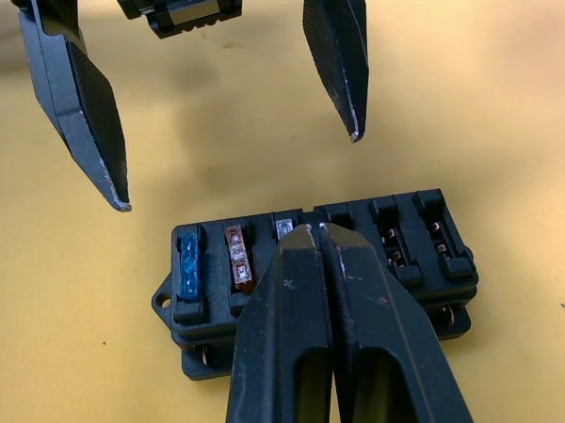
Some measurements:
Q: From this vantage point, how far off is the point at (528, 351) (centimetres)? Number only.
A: 12.2
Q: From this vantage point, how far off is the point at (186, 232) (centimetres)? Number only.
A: 12.1
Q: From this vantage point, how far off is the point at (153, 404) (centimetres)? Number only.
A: 11.6
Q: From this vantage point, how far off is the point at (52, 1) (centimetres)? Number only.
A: 11.4
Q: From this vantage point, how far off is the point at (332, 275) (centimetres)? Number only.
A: 7.2
